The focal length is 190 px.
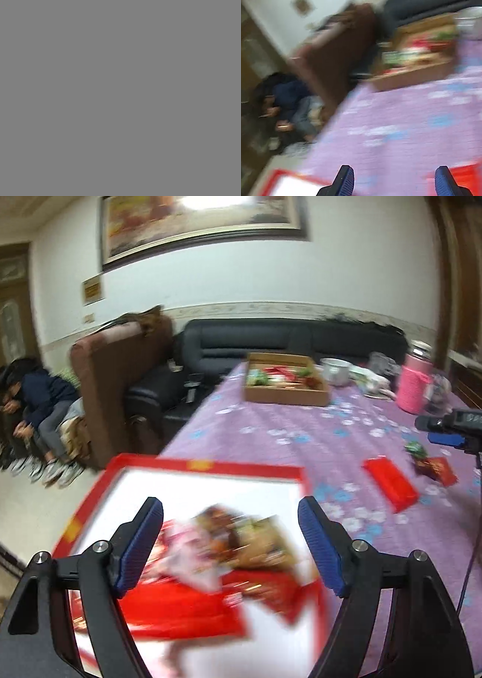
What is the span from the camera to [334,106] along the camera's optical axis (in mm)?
1473

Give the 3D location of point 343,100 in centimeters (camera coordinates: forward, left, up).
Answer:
(149.9, 14.2, -1.6)

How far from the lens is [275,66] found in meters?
3.073

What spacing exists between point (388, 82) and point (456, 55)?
0.514 ft

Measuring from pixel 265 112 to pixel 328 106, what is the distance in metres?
1.059

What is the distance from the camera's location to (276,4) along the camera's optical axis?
2.450m

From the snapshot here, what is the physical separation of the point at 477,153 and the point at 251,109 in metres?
3.153

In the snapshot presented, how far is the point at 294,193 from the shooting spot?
334 mm

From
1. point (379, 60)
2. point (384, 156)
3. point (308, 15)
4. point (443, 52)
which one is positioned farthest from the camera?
point (308, 15)

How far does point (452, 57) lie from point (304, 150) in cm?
211.9

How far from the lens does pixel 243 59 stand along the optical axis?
2675mm

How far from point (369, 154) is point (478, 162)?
17.6 centimetres

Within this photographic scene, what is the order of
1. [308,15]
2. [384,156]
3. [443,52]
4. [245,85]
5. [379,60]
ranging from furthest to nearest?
1. [245,85]
2. [308,15]
3. [379,60]
4. [443,52]
5. [384,156]

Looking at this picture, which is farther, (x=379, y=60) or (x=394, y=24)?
(x=394, y=24)

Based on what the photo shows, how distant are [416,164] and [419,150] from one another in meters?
0.022

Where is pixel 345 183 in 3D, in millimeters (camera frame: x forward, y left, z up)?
(96, 9, -45)

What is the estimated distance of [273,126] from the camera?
293.3cm

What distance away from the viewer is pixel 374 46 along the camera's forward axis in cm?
163.4

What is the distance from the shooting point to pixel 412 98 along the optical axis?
356mm

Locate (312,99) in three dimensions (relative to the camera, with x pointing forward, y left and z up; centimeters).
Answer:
(184.5, 48.1, -0.5)

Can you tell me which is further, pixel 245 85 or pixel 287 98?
pixel 245 85

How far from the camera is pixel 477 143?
201mm

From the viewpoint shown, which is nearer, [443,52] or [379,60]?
[443,52]
